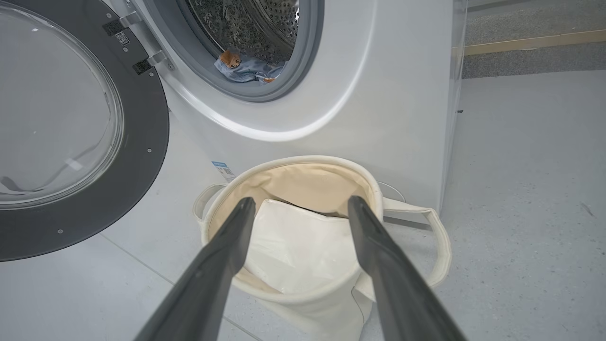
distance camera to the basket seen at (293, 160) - 45 cm
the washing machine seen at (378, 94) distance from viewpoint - 30 cm
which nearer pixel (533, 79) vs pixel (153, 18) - Pixel (153, 18)
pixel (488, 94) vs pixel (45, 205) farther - Pixel (488, 94)
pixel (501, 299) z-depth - 34 cm
